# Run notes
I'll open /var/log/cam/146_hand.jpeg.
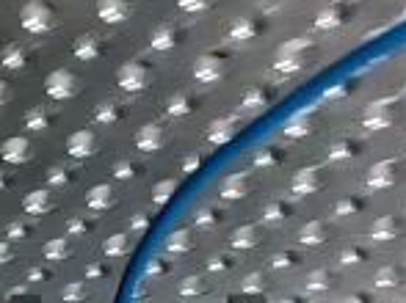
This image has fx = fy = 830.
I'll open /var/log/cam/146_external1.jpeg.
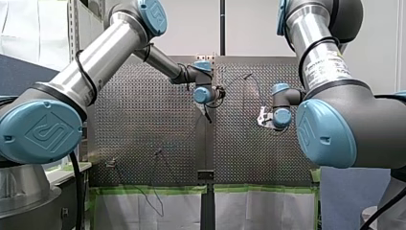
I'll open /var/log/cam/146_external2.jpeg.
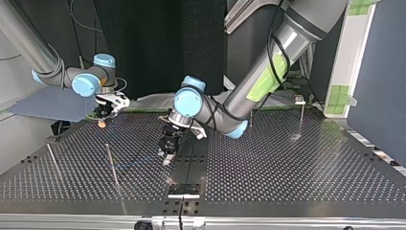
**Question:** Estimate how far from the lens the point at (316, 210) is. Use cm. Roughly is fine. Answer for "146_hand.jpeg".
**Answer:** 24cm

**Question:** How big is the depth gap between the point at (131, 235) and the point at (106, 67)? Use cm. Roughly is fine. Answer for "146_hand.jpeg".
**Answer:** 4cm

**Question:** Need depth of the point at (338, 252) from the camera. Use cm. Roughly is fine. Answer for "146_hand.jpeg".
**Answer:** 25cm

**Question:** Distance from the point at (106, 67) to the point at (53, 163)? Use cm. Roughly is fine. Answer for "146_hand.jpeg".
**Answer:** 4cm

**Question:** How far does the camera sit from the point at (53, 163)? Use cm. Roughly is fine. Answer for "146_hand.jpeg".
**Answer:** 24cm

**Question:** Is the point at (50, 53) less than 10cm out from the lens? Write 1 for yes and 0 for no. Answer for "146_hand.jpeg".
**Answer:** 0

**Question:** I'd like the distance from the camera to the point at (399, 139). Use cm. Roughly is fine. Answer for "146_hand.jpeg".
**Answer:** 23cm

